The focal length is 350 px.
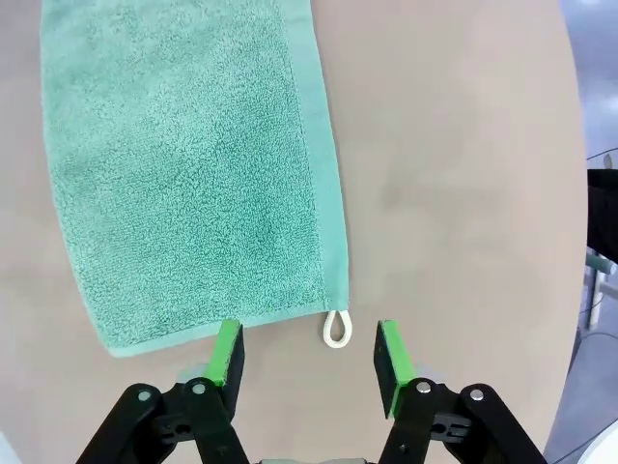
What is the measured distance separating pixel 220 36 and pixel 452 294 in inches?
9.03

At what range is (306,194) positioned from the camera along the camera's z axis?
0.21 meters

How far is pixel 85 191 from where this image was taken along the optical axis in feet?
0.62

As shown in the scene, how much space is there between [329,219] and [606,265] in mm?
1643

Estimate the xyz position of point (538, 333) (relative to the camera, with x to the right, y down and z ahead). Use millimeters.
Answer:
(201, 84, 256)

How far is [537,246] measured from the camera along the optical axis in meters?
0.24

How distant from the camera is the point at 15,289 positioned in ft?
0.63

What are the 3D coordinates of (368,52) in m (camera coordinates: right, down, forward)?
(0.036, -0.115, 0.193)

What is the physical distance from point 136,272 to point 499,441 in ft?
0.69

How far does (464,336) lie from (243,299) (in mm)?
167

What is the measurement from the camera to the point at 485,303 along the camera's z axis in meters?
0.24

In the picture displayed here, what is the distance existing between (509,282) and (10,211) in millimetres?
376

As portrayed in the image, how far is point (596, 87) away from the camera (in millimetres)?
1140

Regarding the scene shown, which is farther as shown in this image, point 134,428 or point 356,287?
point 356,287

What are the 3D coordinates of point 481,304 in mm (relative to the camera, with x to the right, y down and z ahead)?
(129, 49, 240)

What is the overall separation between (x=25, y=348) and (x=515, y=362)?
41.3 cm

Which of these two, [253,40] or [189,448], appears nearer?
[253,40]

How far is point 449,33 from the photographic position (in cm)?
19.6

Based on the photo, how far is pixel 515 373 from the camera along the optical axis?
0.859ft

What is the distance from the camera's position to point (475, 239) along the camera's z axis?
8.95 inches

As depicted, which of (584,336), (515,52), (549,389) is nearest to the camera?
(515,52)

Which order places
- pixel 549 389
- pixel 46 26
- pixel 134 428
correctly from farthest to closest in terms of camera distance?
pixel 549 389
pixel 46 26
pixel 134 428

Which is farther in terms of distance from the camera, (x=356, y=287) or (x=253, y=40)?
(x=356, y=287)
